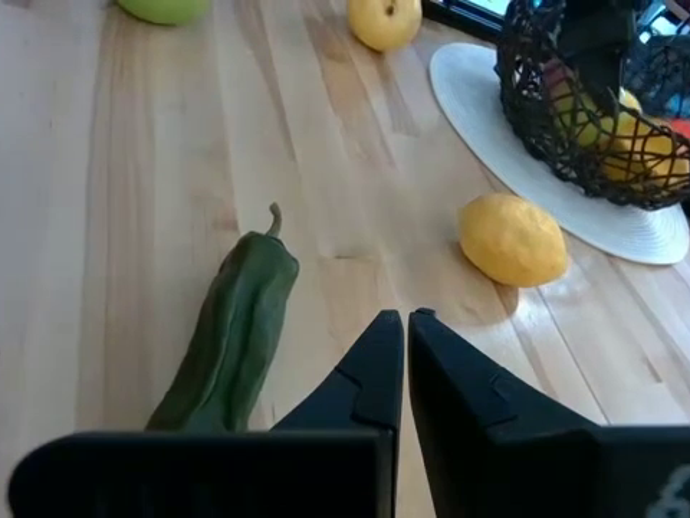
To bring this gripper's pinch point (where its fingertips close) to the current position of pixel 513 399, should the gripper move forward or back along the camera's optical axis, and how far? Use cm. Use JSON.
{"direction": "back", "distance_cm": 4.4}

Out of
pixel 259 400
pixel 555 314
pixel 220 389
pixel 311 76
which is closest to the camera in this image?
pixel 220 389

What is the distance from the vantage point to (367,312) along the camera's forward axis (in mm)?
258

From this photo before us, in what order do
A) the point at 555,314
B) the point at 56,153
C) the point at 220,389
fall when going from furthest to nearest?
the point at 555,314
the point at 56,153
the point at 220,389

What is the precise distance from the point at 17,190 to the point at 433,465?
8.86 inches

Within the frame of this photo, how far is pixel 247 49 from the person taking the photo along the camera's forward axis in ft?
1.239

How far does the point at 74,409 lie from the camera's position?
0.174 meters

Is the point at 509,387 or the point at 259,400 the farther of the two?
the point at 259,400

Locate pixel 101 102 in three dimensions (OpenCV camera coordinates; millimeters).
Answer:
(-140, -90, 275)

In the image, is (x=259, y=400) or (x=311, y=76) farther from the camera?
(x=311, y=76)

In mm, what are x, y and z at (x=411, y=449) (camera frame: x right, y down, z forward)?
(32, 90, 219)

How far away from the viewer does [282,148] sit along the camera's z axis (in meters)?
0.318

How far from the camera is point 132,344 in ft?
0.646

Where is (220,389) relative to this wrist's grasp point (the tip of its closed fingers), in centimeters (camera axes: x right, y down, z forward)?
(-6.1, 2.9, 6.5)

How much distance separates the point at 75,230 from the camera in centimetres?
21.9

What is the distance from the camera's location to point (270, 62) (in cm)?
38.0

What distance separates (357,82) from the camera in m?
0.419

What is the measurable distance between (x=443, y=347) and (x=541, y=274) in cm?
24.4

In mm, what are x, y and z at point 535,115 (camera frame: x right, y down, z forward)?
(183, -137, 438)

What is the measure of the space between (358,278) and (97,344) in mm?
136

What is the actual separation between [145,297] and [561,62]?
15.03 inches

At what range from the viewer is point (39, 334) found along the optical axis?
18.5 cm

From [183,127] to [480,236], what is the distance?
19.9 cm

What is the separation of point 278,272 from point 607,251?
33.5cm

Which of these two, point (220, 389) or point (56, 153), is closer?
point (220, 389)

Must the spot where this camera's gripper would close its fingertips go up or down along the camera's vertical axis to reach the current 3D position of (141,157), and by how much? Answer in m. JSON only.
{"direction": "up", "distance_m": 0.074}

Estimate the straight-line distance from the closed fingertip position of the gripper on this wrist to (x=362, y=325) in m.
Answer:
0.144
